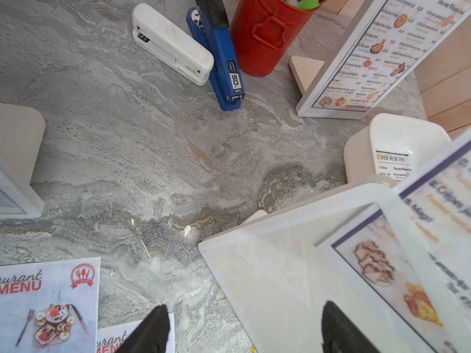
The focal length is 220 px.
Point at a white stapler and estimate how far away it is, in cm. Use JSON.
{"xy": [156, 34], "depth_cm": 25.9}
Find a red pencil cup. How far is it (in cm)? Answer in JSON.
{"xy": [268, 23], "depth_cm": 26.4}
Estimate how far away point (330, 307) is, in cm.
8.9
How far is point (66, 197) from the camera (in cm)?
22.5
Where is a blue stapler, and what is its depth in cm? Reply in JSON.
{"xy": [208, 21], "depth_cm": 28.0}
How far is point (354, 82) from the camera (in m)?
0.332
